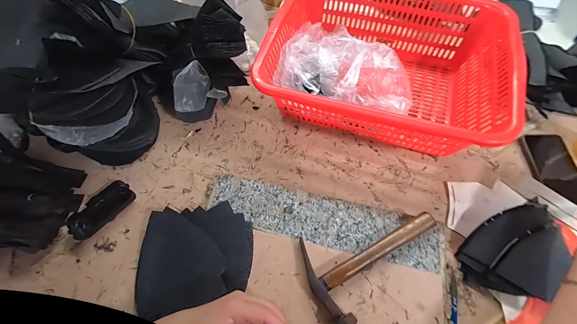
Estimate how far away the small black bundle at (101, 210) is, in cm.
46.8
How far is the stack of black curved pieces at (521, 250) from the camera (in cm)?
40.5
